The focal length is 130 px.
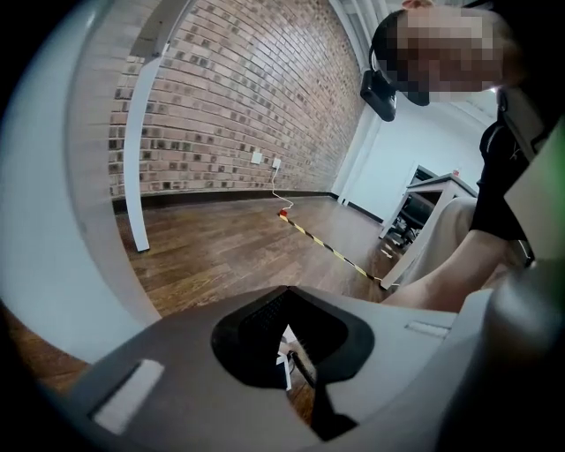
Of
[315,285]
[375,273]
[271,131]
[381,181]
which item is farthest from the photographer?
[381,181]

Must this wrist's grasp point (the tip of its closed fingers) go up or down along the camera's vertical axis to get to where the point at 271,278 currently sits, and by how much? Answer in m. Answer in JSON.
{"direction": "down", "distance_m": 0.193}

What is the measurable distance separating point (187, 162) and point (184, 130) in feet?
0.636

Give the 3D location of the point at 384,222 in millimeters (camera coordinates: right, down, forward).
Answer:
(1916, 19, 2223)

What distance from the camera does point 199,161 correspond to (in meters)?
0.722

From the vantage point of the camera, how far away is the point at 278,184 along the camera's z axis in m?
1.440

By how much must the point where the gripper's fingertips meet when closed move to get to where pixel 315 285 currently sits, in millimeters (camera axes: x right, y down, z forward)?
(136, 249, 469)

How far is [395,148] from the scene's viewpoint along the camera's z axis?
1.842 m

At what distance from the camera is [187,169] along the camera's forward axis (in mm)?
684

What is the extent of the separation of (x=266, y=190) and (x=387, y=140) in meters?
2.462

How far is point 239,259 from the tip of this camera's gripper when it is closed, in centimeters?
52.7

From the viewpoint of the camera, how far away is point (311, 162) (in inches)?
67.08

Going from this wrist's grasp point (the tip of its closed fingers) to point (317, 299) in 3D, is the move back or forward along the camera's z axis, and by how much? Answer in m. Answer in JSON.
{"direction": "back", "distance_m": 0.030}

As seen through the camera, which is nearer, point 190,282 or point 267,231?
point 190,282

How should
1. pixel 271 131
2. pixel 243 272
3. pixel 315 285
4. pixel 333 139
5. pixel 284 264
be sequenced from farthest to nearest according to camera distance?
1. pixel 333 139
2. pixel 271 131
3. pixel 284 264
4. pixel 315 285
5. pixel 243 272

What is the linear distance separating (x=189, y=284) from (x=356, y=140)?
320.9 cm

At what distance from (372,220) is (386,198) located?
1.620 ft

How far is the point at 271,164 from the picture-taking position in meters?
1.204

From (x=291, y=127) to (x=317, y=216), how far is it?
3.088 feet

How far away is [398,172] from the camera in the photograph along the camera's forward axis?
1910 millimetres

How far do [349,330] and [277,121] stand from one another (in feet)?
4.234

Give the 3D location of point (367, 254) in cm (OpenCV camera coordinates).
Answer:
(71.5, 29.1, 102.7)

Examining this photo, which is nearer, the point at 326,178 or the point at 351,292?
the point at 351,292

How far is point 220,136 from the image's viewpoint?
0.727 m

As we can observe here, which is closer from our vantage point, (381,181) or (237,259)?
(237,259)

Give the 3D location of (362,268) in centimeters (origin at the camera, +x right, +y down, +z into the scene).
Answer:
(53.3, 33.0, 81.5)

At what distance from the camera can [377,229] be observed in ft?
6.084
